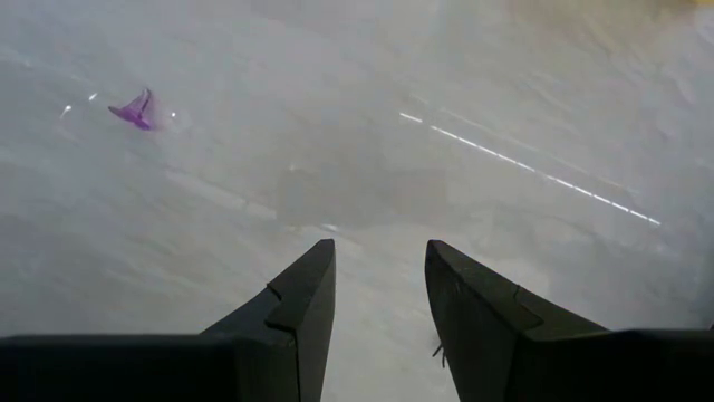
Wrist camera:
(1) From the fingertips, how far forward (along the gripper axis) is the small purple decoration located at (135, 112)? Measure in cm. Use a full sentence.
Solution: The approach-axis offset between the TCP and the small purple decoration located at (135, 112) is 11.8 cm.
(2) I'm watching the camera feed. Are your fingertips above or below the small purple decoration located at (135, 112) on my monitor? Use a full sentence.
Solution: The fingertips appear below the small purple decoration located at (135, 112) in the photo.
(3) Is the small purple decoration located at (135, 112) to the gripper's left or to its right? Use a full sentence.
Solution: In the photo, the small purple decoration located at (135, 112) is found to the left of the gripper.
